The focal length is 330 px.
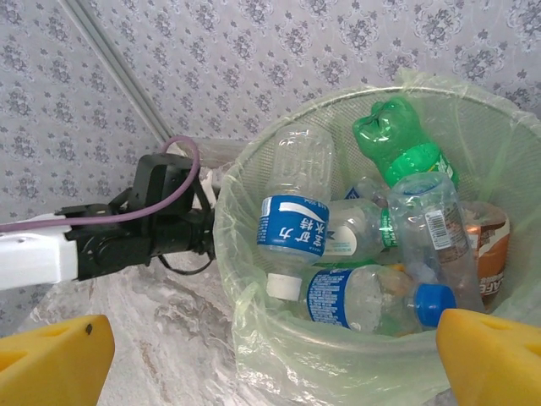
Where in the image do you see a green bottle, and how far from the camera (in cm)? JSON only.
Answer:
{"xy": [403, 144], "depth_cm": 31.2}

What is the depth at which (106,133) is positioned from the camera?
836 mm

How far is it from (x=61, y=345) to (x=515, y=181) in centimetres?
32.5

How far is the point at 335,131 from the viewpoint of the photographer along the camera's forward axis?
0.36 m

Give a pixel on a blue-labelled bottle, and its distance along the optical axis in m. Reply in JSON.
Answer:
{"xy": [292, 215], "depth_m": 0.286}

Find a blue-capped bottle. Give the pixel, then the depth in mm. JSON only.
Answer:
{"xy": [372, 297], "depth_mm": 258}

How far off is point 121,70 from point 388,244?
797 millimetres

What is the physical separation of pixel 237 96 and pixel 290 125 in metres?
0.46

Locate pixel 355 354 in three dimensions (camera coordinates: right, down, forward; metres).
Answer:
(0.044, 0.080, 0.173)

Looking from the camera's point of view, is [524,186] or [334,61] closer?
[524,186]

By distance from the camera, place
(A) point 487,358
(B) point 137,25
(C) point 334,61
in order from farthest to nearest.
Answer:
(B) point 137,25 → (C) point 334,61 → (A) point 487,358

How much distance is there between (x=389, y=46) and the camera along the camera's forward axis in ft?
1.73

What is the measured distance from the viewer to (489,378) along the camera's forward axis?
7.3cm

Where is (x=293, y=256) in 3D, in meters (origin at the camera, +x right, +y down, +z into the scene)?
(0.019, 0.046, 0.286)

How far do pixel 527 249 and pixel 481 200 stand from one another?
0.276ft

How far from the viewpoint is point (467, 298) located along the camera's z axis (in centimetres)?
25.9

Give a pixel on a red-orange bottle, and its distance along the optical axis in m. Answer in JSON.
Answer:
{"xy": [489, 245], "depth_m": 0.291}

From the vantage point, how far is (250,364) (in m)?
0.20

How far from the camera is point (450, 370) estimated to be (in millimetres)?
89

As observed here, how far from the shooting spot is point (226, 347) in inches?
19.98

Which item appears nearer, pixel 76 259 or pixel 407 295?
pixel 407 295
